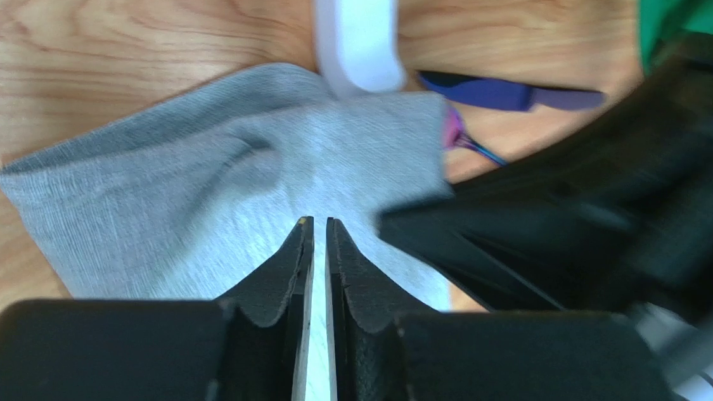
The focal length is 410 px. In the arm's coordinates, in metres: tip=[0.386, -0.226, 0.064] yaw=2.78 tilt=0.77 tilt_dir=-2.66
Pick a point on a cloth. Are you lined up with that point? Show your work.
Cloth: pixel (162, 200)
Going straight down, the gripper lands at: (283, 203)
Error right in the picture ≈ -0.047 m
Error up in the picture ≈ 0.011 m
Picture right, in the arm's axes = (cos(yaw), sin(yaw)) = (cos(2.78), sin(2.78)) = (-0.935, 0.354)
Picture up, in the arm's axes = (-sin(yaw), cos(yaw)) = (-0.354, -0.935)
Move = error right × picture right + error up × picture up = -0.047 × (-0.935, 0.354) + 0.011 × (-0.354, -0.935) = (0.040, -0.027) m
New position = tip + move = (0.386, -0.226) + (0.040, -0.027) = (0.426, -0.253) m
Distance to move = √(0.040² + (-0.027)²) = 0.048 m
Lined up (within 0.02 m)? 0.048 ≥ 0.02, so no
